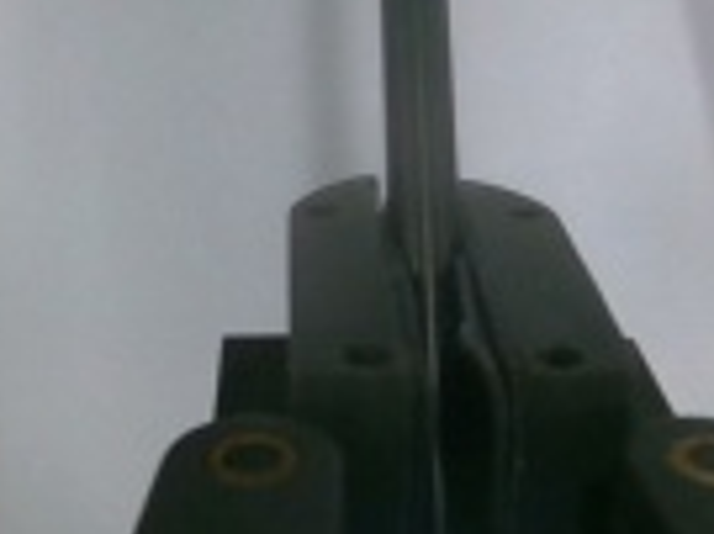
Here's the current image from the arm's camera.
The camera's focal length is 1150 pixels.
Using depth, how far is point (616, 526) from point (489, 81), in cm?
about 9.9 centimetres

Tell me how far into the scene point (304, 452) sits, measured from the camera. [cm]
about 7.2 centimetres

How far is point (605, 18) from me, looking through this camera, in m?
about 0.161 metres

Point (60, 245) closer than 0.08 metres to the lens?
no

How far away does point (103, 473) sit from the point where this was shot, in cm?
about 16.0 centimetres

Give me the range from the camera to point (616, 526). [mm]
about 73 millimetres

